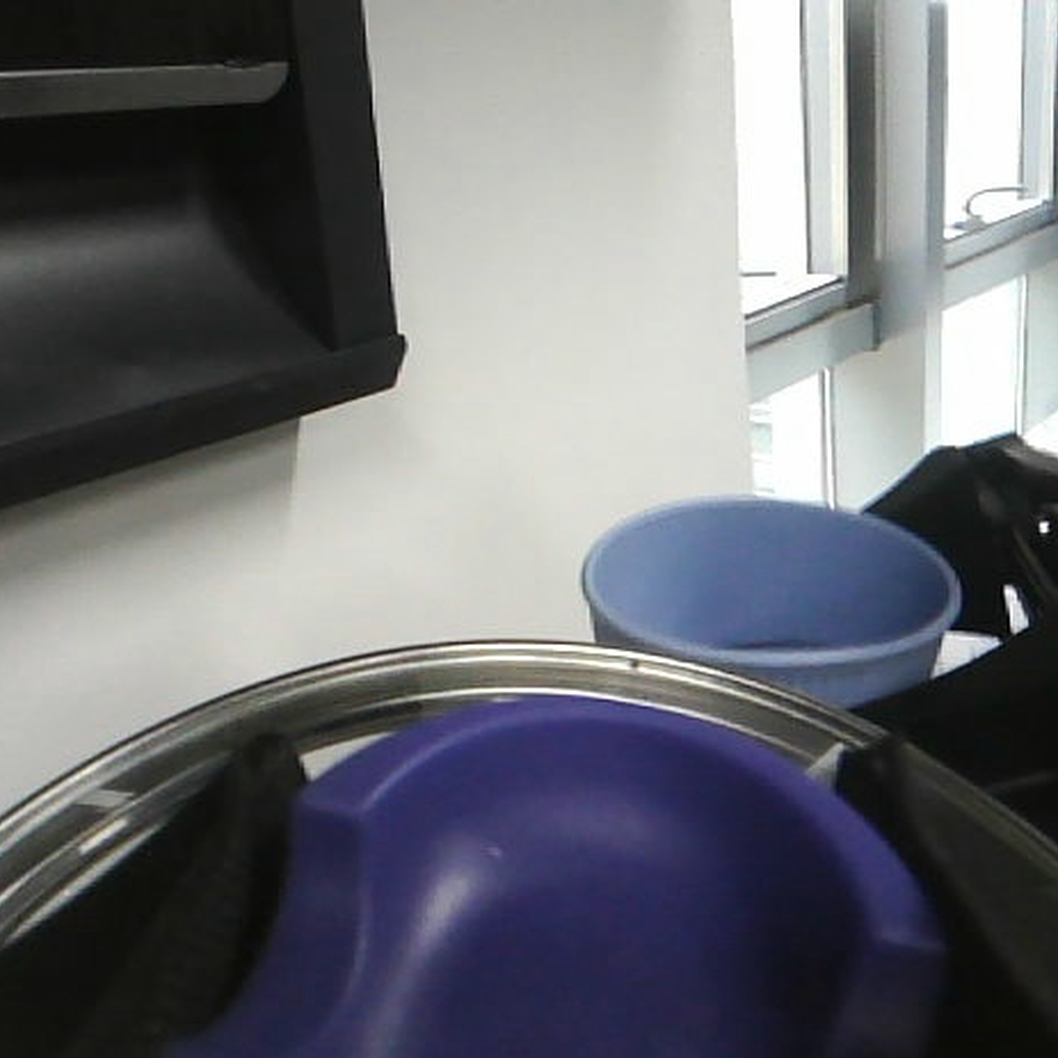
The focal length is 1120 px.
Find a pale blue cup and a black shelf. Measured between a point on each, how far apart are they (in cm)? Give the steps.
Pale blue cup: pixel (766, 599), depth ≈ 30.8 cm
Black shelf: pixel (94, 300), depth ≈ 40.3 cm
Offset in the image plane ≈ 24.4 cm
Depth offset = 40.3 - 30.8 = 9.5 cm
Straight-line distance = √(offset in the image plane² + depth offset²) = √(24.4² + 9.5²) = 26.2 cm
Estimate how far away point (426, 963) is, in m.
0.087
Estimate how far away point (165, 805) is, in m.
0.156
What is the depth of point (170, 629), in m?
0.487
